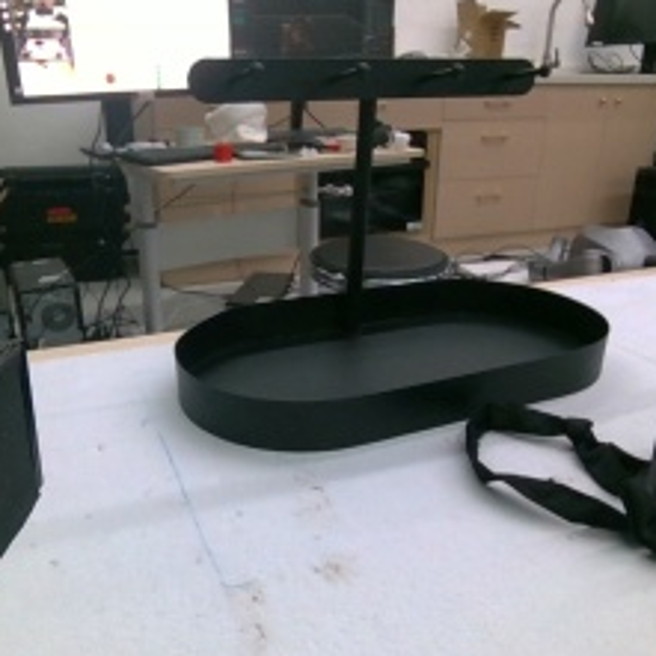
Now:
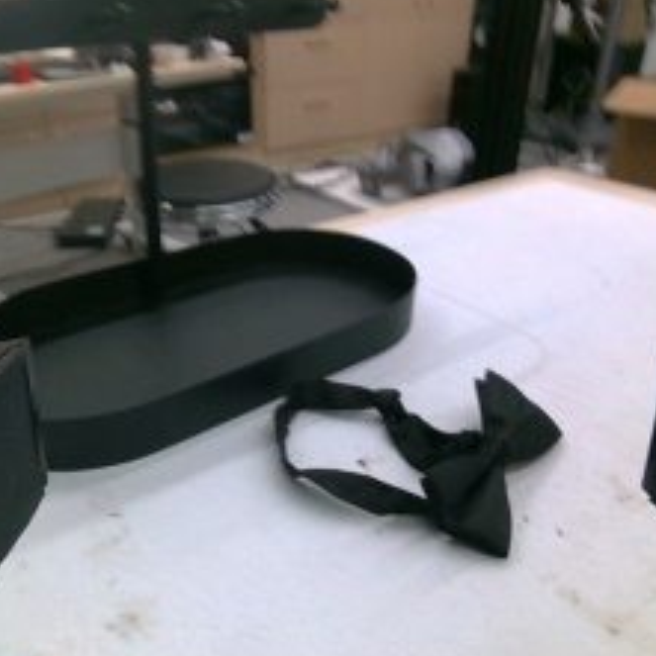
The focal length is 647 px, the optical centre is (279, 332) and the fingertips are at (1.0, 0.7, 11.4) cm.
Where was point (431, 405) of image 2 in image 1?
[624, 441]
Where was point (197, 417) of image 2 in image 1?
[391, 423]
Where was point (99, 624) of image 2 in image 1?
[306, 567]
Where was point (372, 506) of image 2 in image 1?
[565, 512]
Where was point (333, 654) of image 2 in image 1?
[527, 627]
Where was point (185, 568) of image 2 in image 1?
[382, 537]
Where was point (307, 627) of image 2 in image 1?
[500, 602]
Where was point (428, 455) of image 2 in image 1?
[624, 477]
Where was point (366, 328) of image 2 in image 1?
[554, 366]
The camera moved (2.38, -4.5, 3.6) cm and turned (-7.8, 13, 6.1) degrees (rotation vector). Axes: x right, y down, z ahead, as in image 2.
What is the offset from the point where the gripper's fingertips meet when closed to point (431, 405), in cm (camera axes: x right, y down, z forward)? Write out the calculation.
Same point in image 1: (624, 441)
Lens distortion: small
Corrected for the turn = (624, 441) rotated by (7.8, -13, -6.1) degrees = (455, 320)
Parallax in y = 320 - 405 = -85 px
Pixels from centre = 320 - 332 = -12 px
Depth = (focal length * move down - pixels from centre * move ahead) / parallax = (647 * (-4.5) - (-12) * 3.6) / (-85) = (-2911.5 - (-43.2)) / (-85) = -2868.3 / (-85) = 33.7 cm
Right of the camera = (x - centre x) * depth / focal length = (431 - 279) * 33.7 / 647 = 7.9 cm
Down from the camera = (y - centre y) * depth / focal length = (405 - 332) * 33.7 / 647 = 3.8 cm
From the fingertips = (right, down, depth) - fingertips = (7.9, 3.8, 33.7) - (1.0, 0.7, 11.4) = (6.9, 3.1, 22.3) cm
Is that point where the fingertips would close? no
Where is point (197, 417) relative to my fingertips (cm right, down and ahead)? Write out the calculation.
Same point in image 1: (391, 423)
Lens distortion: small
Corrected for the turn = (391, 423) rotated by (7.8, -13, -6.1) degrees = (247, 329)
Parallax in y = 329 - 417 = -88 px
Pixels from centre = 329 - 332 = -3 px
Depth = (focal length * move down - pixels from centre * move ahead) / parallax = (647 * (-4.5) - (-3) * 3.6) / (-88) = (-2911.5 - (-10.8)) / (-88) = -2900.7 / (-88) = 33.0 cm
Right of the camera = (x - centre x) * depth / focal length = (197 - 279) * 33.0 / 647 = -4.2 cm
Down from the camera = (y - centre y) * depth / focal length = (417 - 332) * 33.0 / 647 = 4.3 cm
From the fingertips = (right, down, depth) - fingertips = (-4.2, 4.3, 33.0) - (1.0, 0.7, 11.4) = (-5.2, 3.6, 21.6) cm
Is that point where the fingertips would close? no
